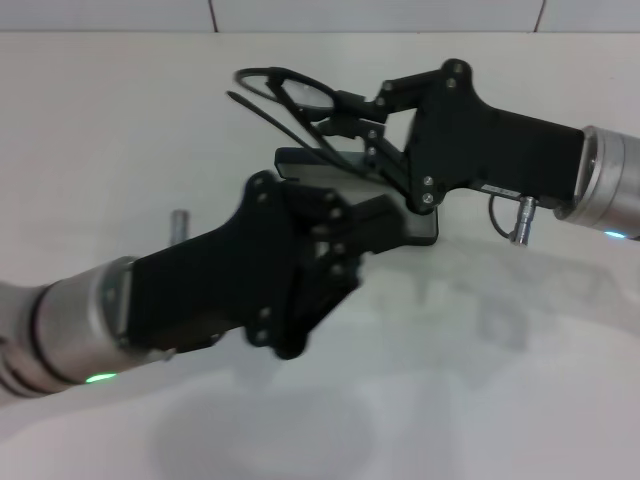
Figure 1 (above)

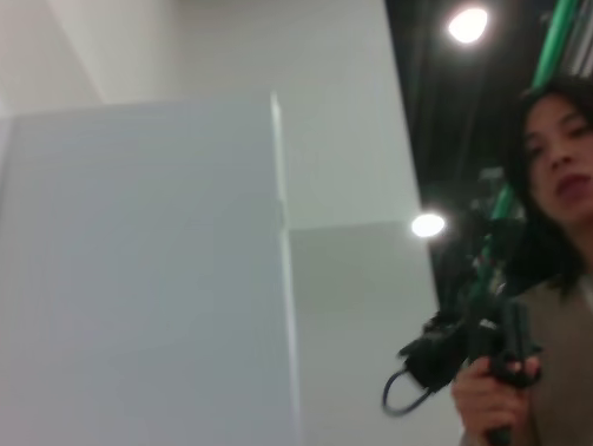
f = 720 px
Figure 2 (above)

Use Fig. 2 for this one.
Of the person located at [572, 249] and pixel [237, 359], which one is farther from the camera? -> the person located at [572, 249]
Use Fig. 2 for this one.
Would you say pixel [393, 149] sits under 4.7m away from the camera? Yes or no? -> yes
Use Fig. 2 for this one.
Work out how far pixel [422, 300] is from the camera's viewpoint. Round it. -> about 1.8m
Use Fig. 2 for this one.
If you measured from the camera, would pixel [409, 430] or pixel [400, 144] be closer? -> pixel [409, 430]
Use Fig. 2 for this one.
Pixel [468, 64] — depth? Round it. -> about 3.9m
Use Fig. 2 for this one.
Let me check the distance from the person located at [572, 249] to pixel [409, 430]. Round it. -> about 0.7m
